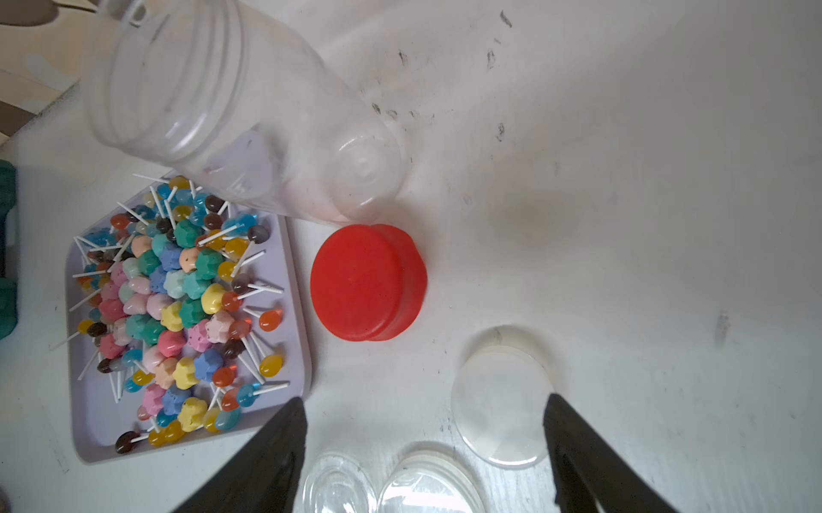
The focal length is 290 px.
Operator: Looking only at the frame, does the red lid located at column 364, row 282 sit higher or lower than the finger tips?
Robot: higher
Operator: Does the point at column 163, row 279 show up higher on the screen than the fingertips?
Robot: yep
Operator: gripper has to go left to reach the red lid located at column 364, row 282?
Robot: yep
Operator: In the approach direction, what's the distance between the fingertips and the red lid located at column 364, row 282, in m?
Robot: 0.078 m
